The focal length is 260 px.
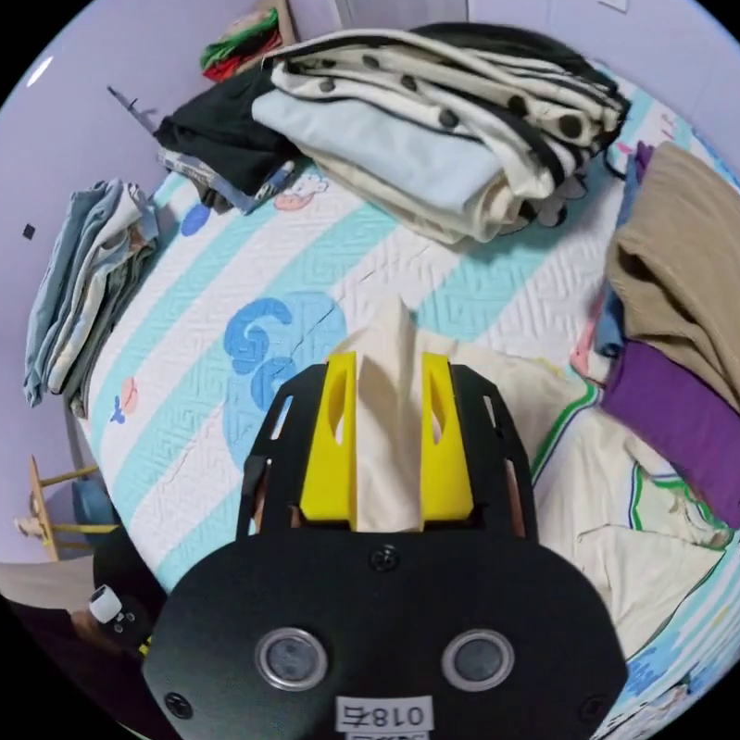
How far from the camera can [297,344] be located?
0.245 metres

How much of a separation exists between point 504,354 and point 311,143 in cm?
26.8

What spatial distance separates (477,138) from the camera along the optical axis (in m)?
0.136

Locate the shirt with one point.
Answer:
(620, 545)

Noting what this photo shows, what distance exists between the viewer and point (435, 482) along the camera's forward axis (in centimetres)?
6.6

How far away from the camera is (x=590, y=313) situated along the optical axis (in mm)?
183

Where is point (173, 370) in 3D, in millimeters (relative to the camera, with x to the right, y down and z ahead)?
(-241, 2, 271)

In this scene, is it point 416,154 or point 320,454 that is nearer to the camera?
point 320,454

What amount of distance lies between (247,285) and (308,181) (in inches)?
6.32

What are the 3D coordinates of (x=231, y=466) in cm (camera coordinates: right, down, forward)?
(-14.1, 9.8, 23.6)

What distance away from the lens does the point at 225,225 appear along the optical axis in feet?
0.990

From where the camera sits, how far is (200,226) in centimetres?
31.6

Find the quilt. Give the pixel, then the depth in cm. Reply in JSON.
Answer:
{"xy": [313, 249], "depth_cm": 26.0}

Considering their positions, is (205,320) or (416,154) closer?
(416,154)

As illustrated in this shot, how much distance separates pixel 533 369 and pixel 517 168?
15.2 centimetres

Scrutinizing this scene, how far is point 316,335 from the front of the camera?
24.3 centimetres

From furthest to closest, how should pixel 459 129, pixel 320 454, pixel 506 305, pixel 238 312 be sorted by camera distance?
pixel 238 312
pixel 506 305
pixel 459 129
pixel 320 454

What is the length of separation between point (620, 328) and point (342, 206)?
0.294 meters

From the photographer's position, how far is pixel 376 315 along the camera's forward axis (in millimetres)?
230
